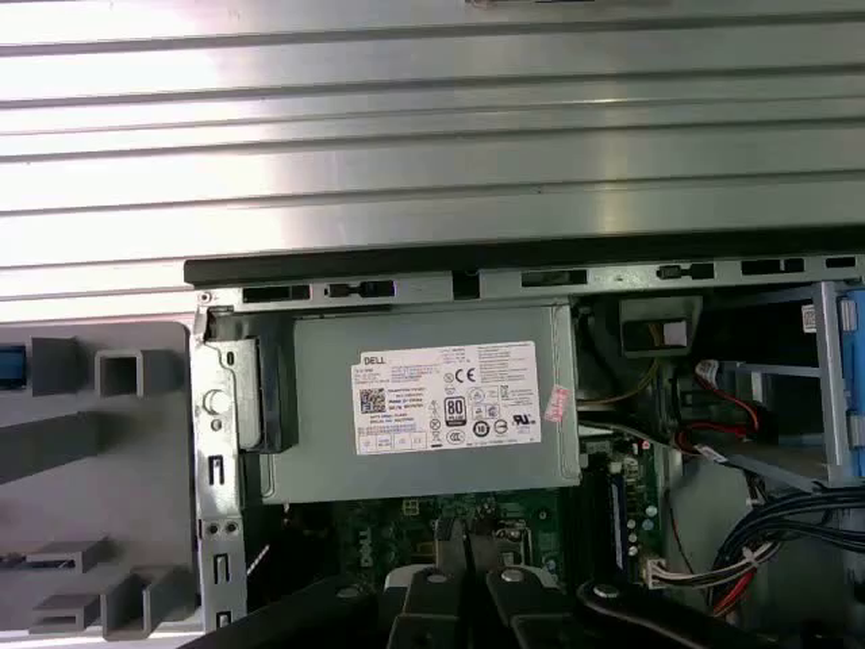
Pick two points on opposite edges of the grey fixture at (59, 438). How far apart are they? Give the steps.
True size ≈ 3.1 cm
Opposite edges: (54, 418), (66, 464)
Size in the image = sqrt((66 - 54)^2 + (464 - 418)^2) = 48 px
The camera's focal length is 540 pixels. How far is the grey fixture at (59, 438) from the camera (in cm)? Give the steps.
Depth = focal length * true size / size in the image = 540 * 3.1 / 48 = 34.9 cm
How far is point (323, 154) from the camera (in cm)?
37.9
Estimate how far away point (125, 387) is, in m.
0.347
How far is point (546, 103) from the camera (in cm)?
38.5
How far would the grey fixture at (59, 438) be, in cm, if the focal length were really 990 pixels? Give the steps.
Depth = focal length * true size / size in the image = 990 * 3.1 / 48 = 63.9 cm
